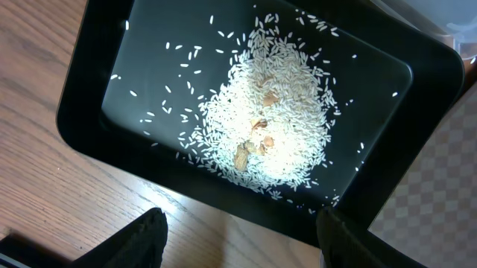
Q: Left or right of the gripper: the rice?
A: right
Q: The gripper needs to line up with the black tray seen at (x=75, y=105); what side-to-side move does that take? Use cm. Use signs: + is left.
A: 13.4
Q: How far in the gripper's pointing direction does the rice lie beyond the fingertips? Use cm.
A: 13.5
Q: In the tool frame, what's the up-or-down component of the offset to the black tray from the tool axis? Use cm. Use signs: + is down.
A: -0.7
Q: What distance along the pointing axis separates the jaws from the black tray? Use cm.
A: 11.6
